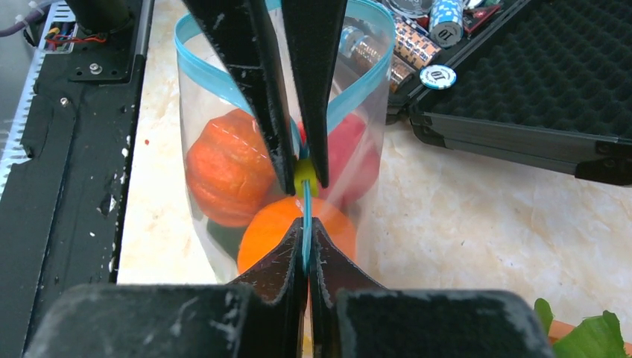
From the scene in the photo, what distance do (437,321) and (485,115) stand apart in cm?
34.5

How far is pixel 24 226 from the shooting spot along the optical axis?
317 millimetres

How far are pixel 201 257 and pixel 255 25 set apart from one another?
0.295 metres

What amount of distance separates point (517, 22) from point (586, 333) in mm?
433

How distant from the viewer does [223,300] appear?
33 millimetres

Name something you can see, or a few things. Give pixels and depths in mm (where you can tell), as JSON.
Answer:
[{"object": "slider", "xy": [304, 177], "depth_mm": 114}, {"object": "orange fruit", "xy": [260, 224]}]

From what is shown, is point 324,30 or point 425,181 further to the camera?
point 425,181

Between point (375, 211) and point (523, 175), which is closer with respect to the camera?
point (375, 211)

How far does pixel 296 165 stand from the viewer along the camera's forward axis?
0.112m

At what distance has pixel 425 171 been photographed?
1.270ft

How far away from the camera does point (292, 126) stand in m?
0.108

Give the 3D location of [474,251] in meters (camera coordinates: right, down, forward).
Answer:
(0.174, 0.077, 0.352)

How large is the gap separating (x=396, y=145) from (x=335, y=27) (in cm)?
33.5

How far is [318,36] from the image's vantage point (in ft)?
0.256

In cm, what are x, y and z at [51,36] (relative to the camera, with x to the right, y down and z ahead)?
(-33.8, -18.5, 40.6)

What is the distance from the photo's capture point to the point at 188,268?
12.66 inches

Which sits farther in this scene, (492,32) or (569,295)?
(492,32)

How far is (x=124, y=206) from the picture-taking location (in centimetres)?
34.2
